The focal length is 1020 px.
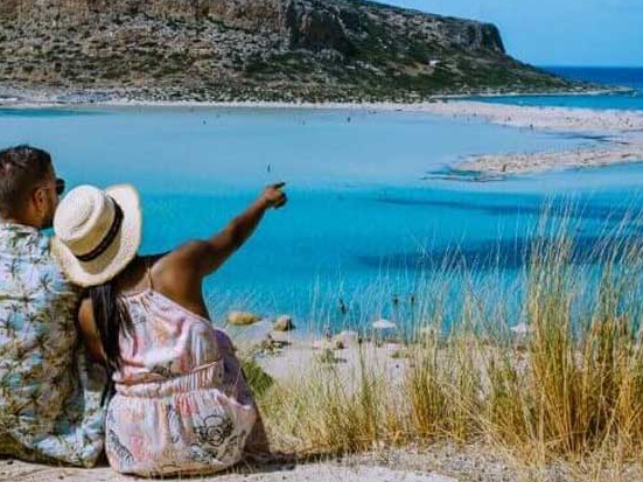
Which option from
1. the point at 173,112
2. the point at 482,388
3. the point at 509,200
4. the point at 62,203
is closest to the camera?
the point at 62,203

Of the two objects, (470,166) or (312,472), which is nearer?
(312,472)

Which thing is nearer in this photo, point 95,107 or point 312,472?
point 312,472

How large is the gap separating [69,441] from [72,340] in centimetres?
43

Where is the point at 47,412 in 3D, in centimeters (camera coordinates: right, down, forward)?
(-109, 68, 403)

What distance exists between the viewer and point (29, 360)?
12.8ft

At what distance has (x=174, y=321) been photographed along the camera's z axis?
12.4 feet

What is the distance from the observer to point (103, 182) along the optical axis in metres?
17.4

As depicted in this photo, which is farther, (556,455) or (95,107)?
(95,107)

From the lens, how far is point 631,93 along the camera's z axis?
233ft

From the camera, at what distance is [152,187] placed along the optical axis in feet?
57.0

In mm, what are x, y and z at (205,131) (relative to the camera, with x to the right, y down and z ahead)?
(-3318, -3150, 29147)

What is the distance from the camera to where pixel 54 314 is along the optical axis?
388 cm

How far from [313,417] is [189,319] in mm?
1081

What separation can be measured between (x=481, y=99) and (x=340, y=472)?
4983 cm

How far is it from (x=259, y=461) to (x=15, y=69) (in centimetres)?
4808

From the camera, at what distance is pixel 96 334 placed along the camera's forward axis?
12.7ft

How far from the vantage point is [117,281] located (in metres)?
3.82

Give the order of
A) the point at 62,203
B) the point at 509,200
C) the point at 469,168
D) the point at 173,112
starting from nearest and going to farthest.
the point at 62,203
the point at 509,200
the point at 469,168
the point at 173,112

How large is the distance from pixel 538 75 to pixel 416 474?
70601 millimetres

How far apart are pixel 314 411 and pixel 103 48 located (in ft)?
160

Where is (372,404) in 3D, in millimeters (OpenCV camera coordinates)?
(218, 713, 4589)

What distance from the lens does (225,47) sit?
171ft
